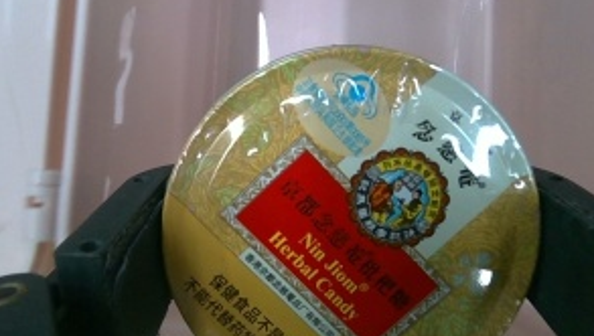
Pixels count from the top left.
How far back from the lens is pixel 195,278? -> 7.0 centimeters.
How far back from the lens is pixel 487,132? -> 6.8 centimeters.
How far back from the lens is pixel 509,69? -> 22.8 centimeters.
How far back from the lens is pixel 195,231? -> 6.9 centimeters.
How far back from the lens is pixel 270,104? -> 6.7 centimeters.
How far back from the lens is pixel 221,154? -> 6.8 centimeters.
